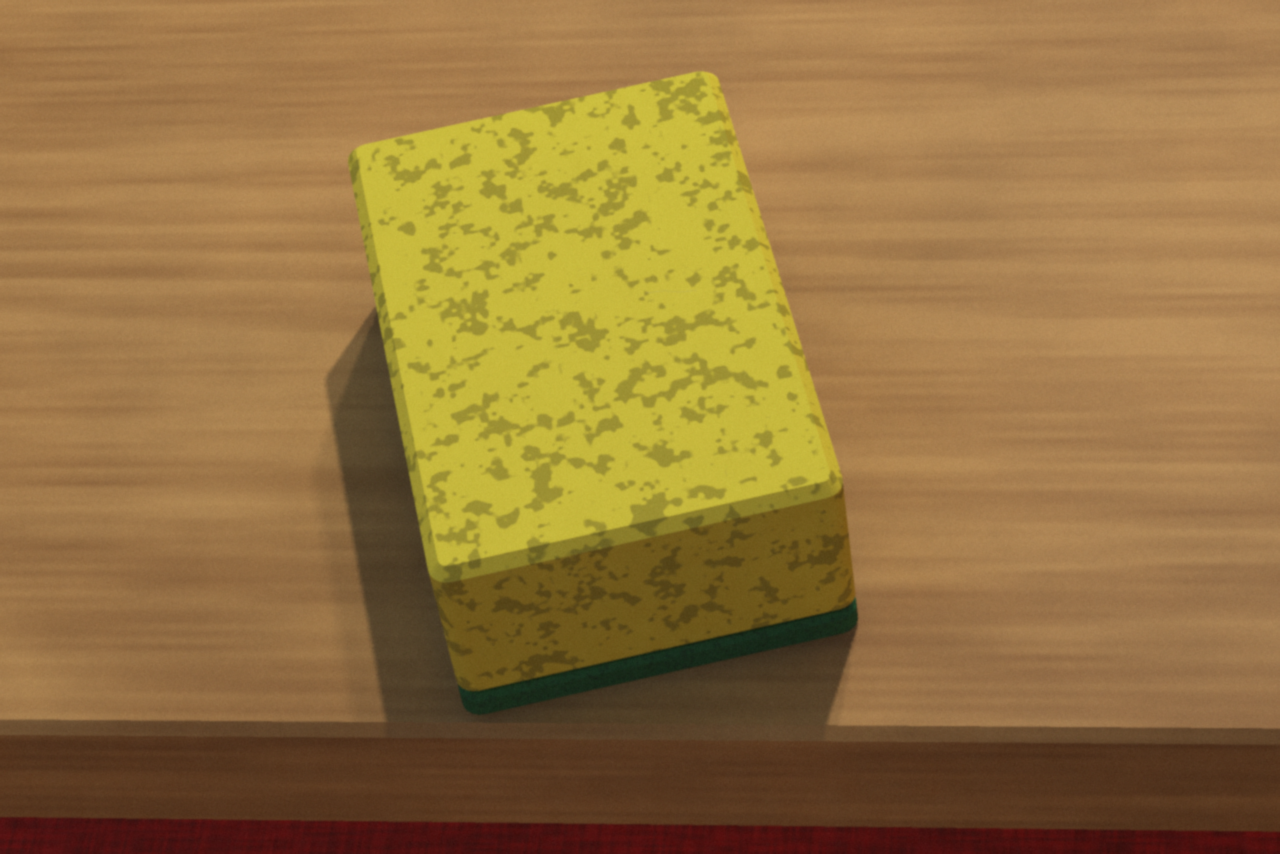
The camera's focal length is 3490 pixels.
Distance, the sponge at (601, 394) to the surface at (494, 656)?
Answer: 5.0cm
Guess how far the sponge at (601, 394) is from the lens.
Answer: 61.2cm
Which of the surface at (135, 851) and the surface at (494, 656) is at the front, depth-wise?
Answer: the surface at (494, 656)
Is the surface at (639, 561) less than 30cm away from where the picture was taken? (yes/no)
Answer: no
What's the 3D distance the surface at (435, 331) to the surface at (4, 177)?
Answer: 14.3cm
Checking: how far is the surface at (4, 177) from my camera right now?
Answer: 72.8cm
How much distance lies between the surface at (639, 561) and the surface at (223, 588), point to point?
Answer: 9.2cm
